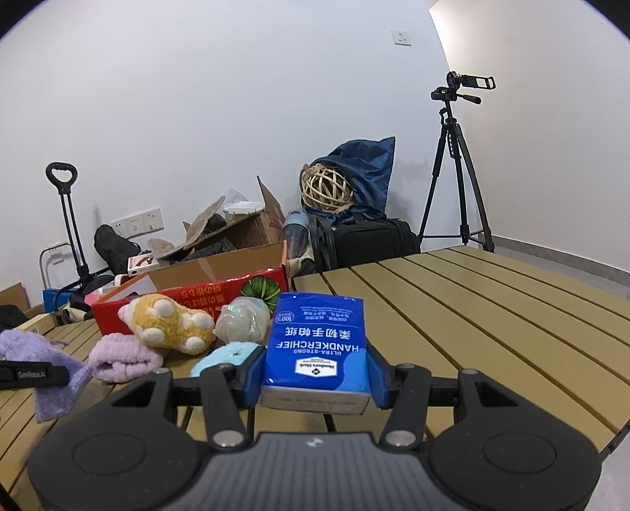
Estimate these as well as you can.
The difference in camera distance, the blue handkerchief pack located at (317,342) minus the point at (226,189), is -36.9 inches.
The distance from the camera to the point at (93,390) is 10.2 inches.
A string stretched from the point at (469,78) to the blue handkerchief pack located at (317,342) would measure 46.2 inches.
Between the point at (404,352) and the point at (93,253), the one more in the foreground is the point at (404,352).
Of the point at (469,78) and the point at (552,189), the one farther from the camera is the point at (552,189).
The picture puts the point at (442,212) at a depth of 47.4 inches.
